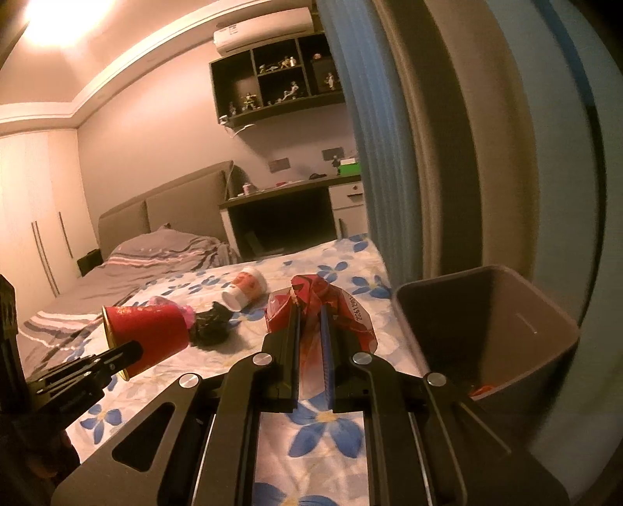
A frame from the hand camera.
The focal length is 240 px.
Quick one: depth of the point at column 202, row 210? 175 cm.
I'm wondering how far the point at column 331, row 313 is from the point at column 157, row 83. 273 cm.
Tell me how far into the scene the point at column 243, row 110 sits, measured from the camera. 160 cm.
Camera distance of the point at column 146, row 156? 183 cm.
Which lies at the greater depth: the point at column 157, row 83 or the point at column 331, row 313? The point at column 157, row 83.
need distance the point at column 202, row 210 to the point at column 370, row 192 129 cm.
Where along the depth axis is the point at column 370, row 192, counting from the camera? 120 cm.
